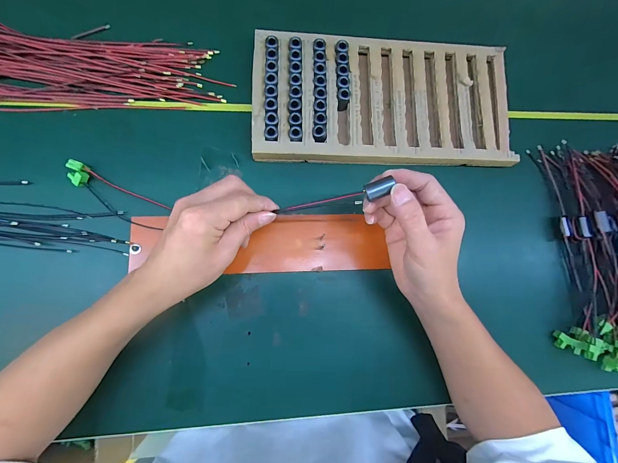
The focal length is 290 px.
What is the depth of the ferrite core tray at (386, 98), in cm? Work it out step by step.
Endpoints: (251, 96), (508, 103)
Physical size ~ 34.8 cm
Size in the image = sqrt((508 - 251)**2 + (103 - 96)**2) = 257 px
Distance from the camera = focal length * physical size / size in the image = 290 * 34.8 / 257 = 39.3 cm
